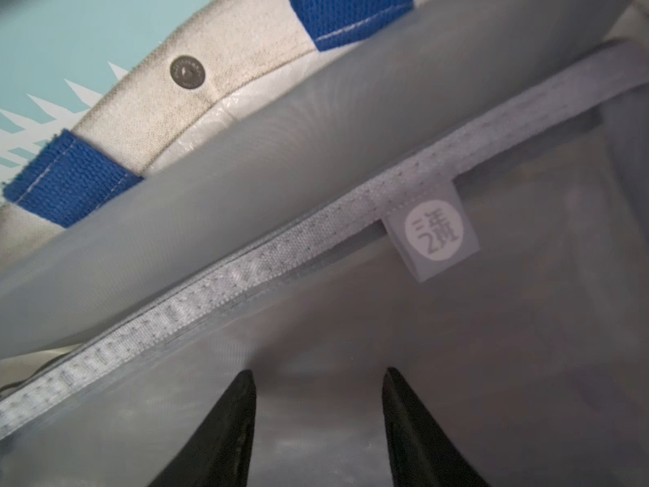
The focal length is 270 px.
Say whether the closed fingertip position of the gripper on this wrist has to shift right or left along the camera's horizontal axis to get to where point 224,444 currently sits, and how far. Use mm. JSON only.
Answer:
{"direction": "left", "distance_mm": 24}

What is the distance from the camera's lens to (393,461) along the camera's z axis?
0.089 meters

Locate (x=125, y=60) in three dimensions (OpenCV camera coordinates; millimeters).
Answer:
(-176, -150, 233)

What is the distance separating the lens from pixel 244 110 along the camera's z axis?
109 mm

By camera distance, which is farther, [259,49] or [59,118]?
[59,118]

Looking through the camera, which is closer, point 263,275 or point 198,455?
point 198,455

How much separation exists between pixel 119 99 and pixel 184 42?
1.30 inches

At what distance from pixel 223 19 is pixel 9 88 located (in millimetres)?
343

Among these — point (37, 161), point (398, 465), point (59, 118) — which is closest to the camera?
point (398, 465)

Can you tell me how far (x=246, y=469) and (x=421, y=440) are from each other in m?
0.057

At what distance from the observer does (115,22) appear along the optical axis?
0.666ft

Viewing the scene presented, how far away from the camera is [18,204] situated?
10.8cm

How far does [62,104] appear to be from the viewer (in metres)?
0.287

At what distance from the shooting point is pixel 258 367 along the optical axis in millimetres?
113

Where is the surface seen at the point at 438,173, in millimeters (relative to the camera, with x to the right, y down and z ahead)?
(39, -23, 94)

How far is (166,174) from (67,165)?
3.8 cm

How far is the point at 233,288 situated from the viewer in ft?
0.322

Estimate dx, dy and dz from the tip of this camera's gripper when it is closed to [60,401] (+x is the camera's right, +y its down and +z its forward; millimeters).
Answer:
(-100, 8, 8)

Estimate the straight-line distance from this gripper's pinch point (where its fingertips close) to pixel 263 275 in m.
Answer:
0.044

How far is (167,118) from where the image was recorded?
0.358 ft

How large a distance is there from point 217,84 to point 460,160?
94 mm

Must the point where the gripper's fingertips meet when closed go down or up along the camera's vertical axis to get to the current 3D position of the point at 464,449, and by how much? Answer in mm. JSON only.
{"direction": "down", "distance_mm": 33}

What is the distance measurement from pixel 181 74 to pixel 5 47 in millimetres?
268

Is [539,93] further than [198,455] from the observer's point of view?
Yes

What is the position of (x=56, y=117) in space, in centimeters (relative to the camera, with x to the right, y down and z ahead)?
(-31.2, -13.6, 30.8)

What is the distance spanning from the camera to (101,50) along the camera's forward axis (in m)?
0.226

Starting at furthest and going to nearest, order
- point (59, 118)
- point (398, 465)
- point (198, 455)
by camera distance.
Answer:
point (59, 118) > point (398, 465) > point (198, 455)
